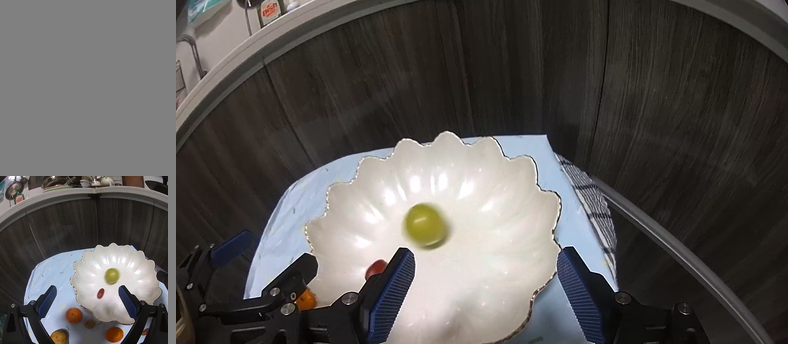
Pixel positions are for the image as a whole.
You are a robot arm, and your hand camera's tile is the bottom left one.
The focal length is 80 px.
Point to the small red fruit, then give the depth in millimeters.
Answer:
(100, 293), 211 millimeters

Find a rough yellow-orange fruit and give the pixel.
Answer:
(59, 337)

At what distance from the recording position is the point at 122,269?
27.8 centimetres

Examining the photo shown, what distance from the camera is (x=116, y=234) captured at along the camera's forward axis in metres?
0.473

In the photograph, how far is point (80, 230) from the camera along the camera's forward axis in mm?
507

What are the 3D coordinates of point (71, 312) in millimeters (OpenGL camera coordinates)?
(-32, -130, -166)

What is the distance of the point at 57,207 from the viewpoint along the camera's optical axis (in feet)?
1.099

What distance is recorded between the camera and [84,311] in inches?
7.62

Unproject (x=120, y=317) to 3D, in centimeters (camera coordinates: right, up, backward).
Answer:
(8.8, -14.1, -14.1)

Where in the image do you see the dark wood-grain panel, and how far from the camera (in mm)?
(68,227), 440 mm

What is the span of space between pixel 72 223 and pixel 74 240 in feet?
0.394

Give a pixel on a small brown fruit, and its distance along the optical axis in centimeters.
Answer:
(89, 324), 14.8 centimeters

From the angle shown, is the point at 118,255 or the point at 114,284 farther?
the point at 118,255

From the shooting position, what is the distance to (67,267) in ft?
1.093

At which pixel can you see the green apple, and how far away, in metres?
(112, 275), 0.220 metres

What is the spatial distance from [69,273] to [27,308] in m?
0.255

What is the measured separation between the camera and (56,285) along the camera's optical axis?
0.886ft

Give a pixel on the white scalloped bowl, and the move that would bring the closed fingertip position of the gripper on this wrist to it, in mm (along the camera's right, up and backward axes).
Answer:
(137, 256), offset (200, 57, -126)

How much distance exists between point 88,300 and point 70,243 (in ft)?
1.295

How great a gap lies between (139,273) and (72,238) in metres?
0.425

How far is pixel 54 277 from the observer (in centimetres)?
29.6

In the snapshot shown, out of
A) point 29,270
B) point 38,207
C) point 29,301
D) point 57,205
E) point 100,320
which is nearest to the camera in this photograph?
point 100,320

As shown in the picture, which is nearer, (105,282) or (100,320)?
(100,320)
